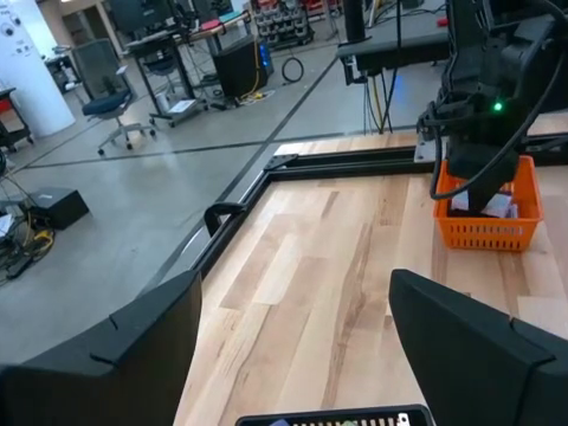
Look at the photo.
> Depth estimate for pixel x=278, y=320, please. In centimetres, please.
about 47.4 centimetres
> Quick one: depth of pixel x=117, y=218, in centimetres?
about 300.5 centimetres
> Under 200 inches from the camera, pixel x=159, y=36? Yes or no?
yes
